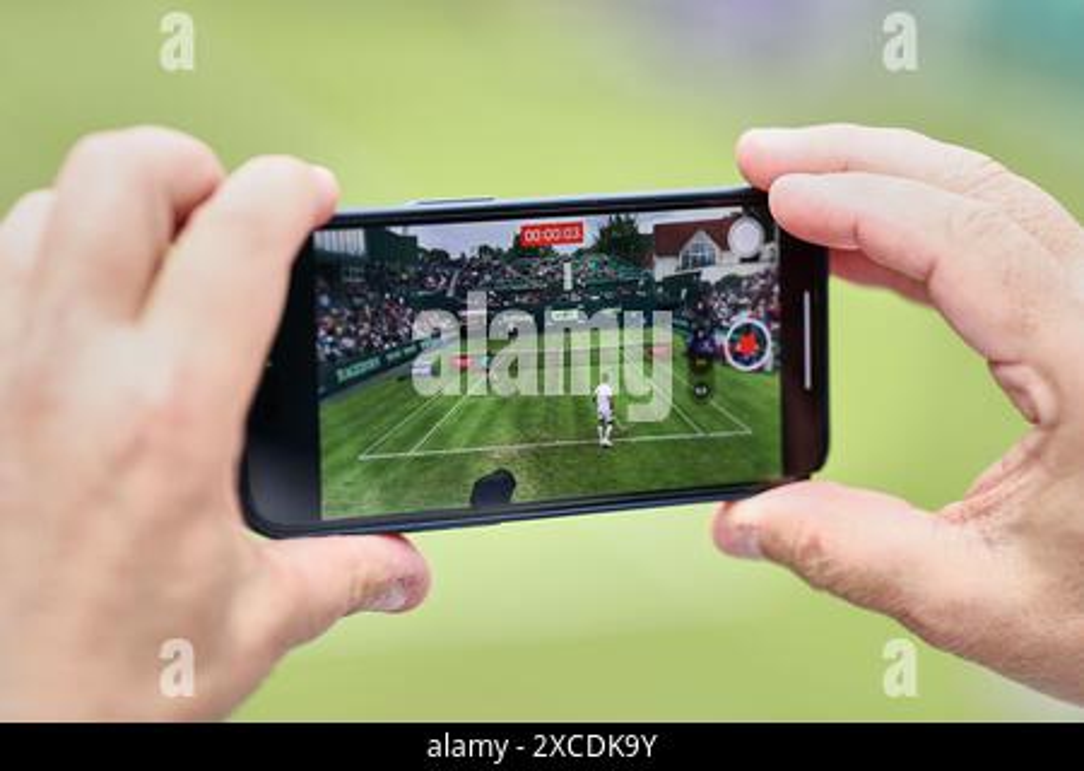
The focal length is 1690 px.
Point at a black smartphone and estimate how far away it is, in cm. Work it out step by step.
Location: (540, 362)
Opposite edges: (256, 405), (825, 324)
Apparent size = sqrt((825 - 256)**2 + (405 - 324)**2) = 575 px
True size ~ 14.3 cm
Depth = focal length * true size / apparent size = 1690 * 14.3 / 575 = 42.0 cm
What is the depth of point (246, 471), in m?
0.398
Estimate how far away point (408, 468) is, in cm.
41.4
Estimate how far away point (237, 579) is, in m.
0.355
